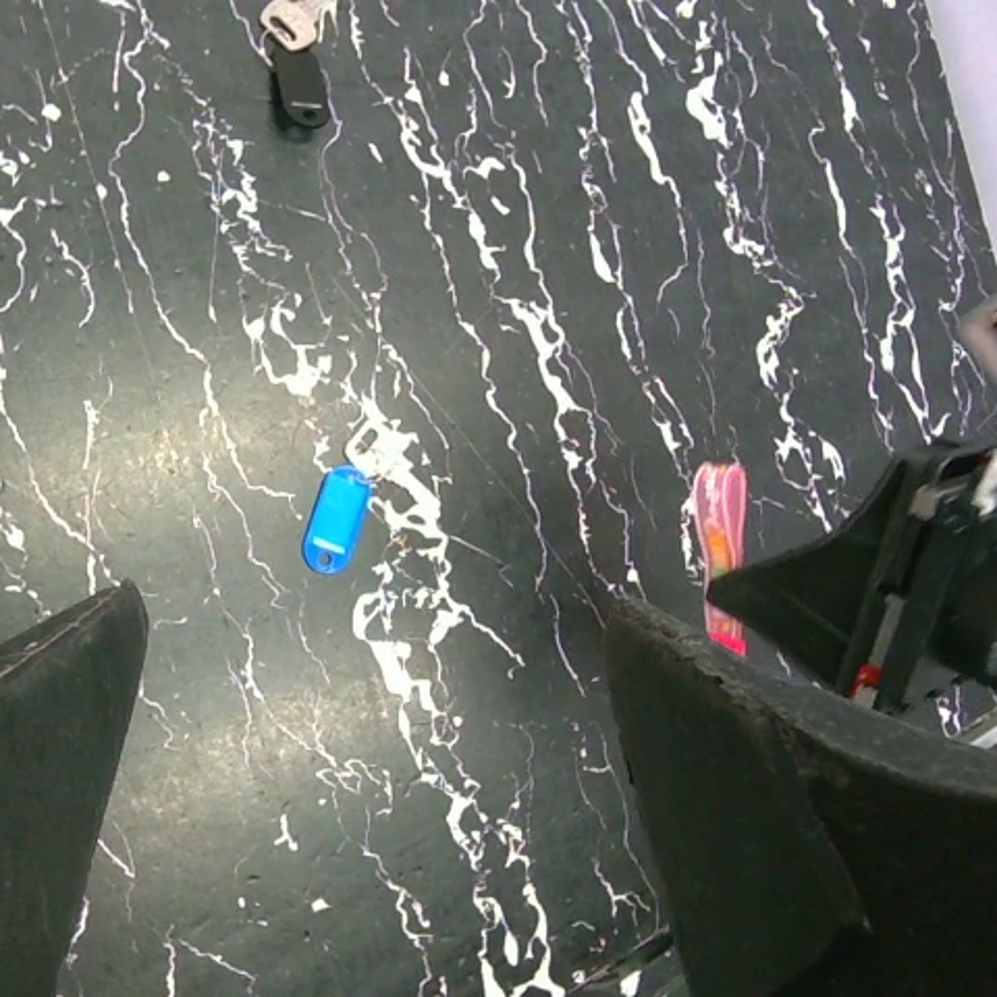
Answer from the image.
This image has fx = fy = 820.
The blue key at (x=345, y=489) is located 21.2 centimetres from the end effector's fingertips.
